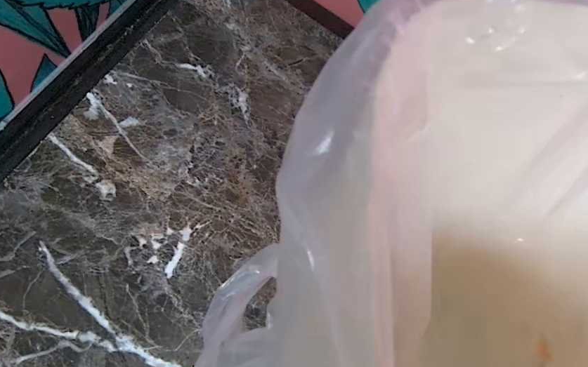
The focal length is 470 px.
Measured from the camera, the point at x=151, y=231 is 37 centimeters away.
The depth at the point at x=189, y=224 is 38 centimeters.
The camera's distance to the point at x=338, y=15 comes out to 51 centimeters.
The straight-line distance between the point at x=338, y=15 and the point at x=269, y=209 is 23 centimeters.
